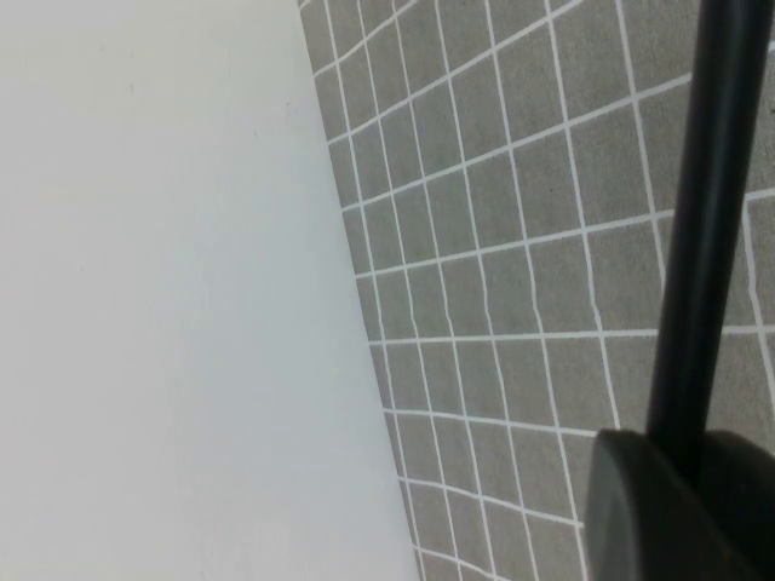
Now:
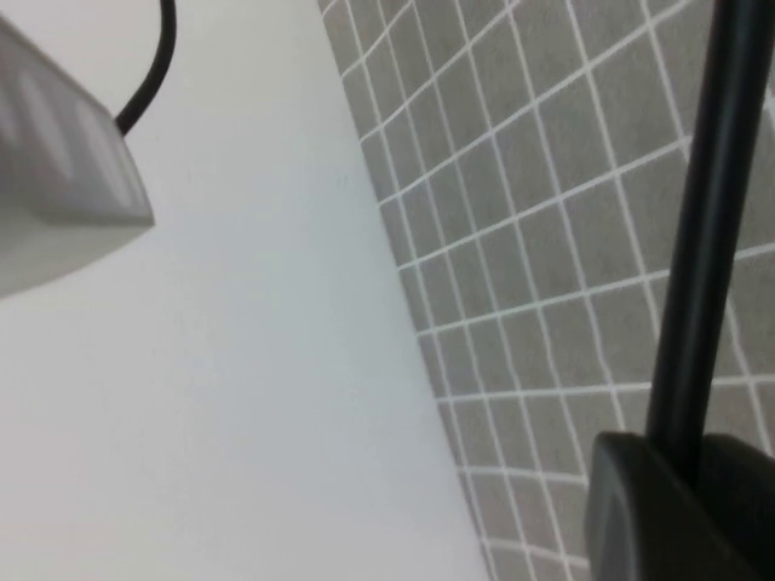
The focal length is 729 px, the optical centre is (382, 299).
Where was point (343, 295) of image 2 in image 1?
[275, 174]
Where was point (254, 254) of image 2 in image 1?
[184, 118]
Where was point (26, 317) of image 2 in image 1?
out of view
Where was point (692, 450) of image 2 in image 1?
on the gripper
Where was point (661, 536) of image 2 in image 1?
on the gripper
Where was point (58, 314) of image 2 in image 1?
out of view
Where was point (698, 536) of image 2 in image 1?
on the gripper
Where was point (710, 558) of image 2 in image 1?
on the gripper
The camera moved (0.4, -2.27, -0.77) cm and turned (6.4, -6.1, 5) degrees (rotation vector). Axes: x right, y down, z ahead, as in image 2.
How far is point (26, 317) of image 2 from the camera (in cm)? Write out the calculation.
In image 1: out of view, so can't triangulate
Depth by eye ≈ 43.6 cm
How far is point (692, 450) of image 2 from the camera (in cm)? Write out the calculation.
In image 1: it moves with the camera, so can't triangulate
Depth by eye ≈ 10.5 cm
